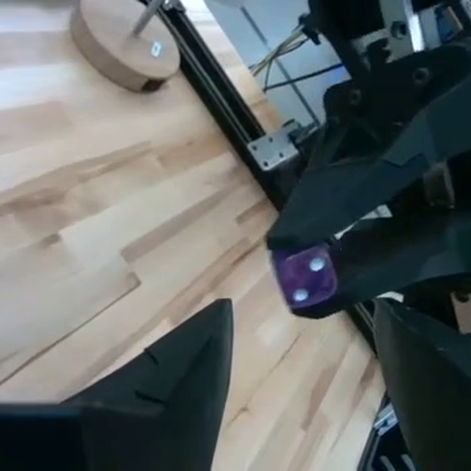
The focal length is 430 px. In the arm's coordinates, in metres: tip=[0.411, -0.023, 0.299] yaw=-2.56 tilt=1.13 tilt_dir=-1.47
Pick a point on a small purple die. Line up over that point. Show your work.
Small purple die: pixel (304, 278)
Spot straight below the gripper: (308, 313)
Gap right in the image ≈ -0.009 m
Gap up in the image ≈ 0.004 m
Image right, in the arm's axes = (cos(yaw), sin(yaw)) = (cos(-2.56), sin(-2.56)) = (-0.836, -0.549)
Image up, in the arm's axes = (-sin(yaw), cos(yaw)) = (0.549, -0.836)
Move = gap right × image right + gap up × image up = -0.009 × (-0.836, -0.549) + 0.004 × (0.549, -0.836) = (0.010, 0.002) m
Target = tip + move = (0.411, -0.023) + (0.010, 0.002) = (0.421, -0.021) m
Distance to move = √(0.010² + 0.002²) = 0.010 m
Already lined up (within 0.02 m)? 0.010 < 0.02, so yes
